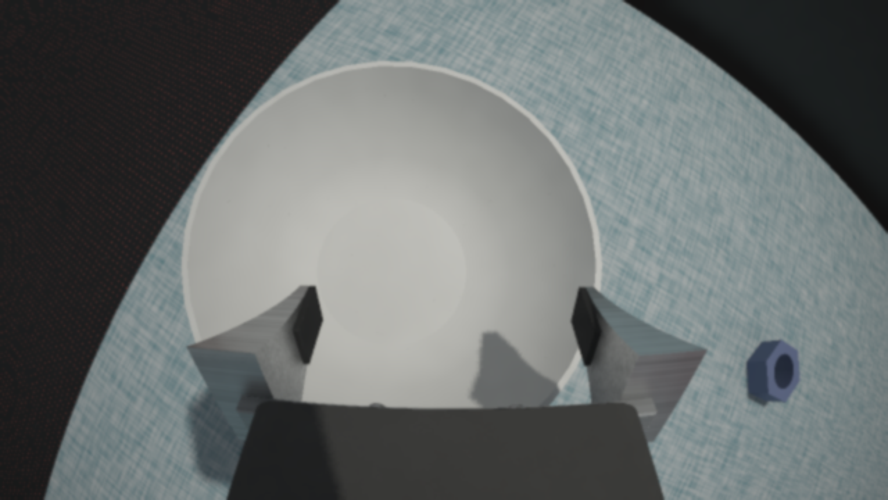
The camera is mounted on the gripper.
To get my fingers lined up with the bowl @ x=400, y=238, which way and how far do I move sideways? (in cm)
2.5 to the left
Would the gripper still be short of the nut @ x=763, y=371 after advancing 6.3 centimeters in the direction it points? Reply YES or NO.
NO
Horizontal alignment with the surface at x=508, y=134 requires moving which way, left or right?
right
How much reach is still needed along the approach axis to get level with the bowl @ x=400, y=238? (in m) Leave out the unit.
0.080
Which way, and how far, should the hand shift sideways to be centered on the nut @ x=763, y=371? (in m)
0.211 to the right
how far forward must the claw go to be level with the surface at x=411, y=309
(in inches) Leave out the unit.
2.1
